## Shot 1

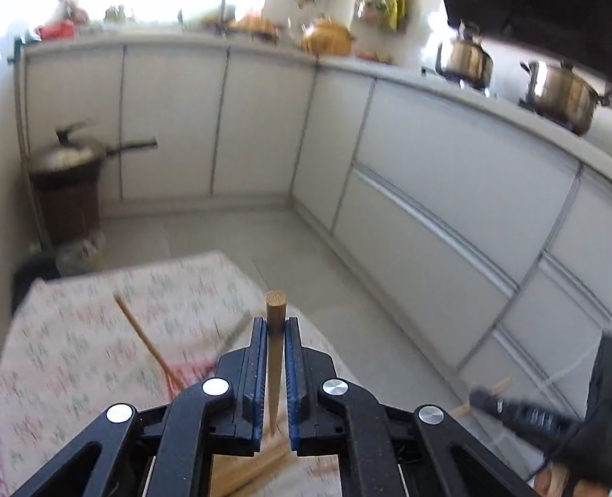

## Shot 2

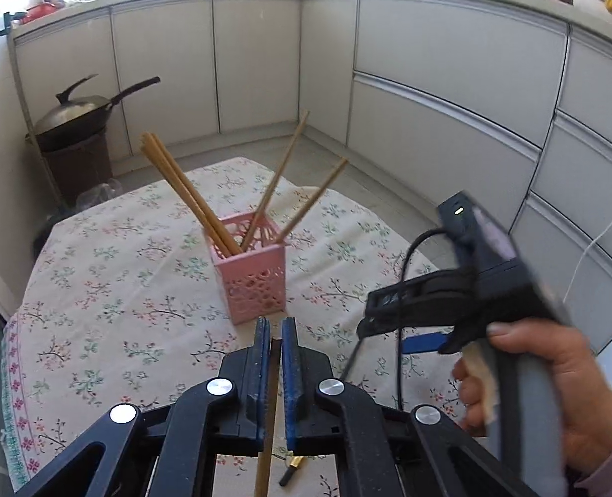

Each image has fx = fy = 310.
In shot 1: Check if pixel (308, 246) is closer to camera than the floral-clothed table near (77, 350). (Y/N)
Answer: N
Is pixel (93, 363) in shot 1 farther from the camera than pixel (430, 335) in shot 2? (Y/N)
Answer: Y
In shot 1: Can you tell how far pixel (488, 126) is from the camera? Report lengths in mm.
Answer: about 629mm
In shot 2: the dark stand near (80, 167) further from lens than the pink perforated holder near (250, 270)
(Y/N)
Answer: Y
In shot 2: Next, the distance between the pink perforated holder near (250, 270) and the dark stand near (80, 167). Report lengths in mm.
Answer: about 886mm
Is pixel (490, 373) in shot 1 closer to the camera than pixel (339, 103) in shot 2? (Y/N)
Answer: Y
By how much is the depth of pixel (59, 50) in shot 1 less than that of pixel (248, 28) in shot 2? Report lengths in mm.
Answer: 394mm
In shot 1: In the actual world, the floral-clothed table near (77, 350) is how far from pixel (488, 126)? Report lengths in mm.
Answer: about 990mm
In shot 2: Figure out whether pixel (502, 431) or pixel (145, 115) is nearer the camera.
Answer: pixel (502, 431)
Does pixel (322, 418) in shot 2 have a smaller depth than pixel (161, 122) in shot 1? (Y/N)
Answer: Y
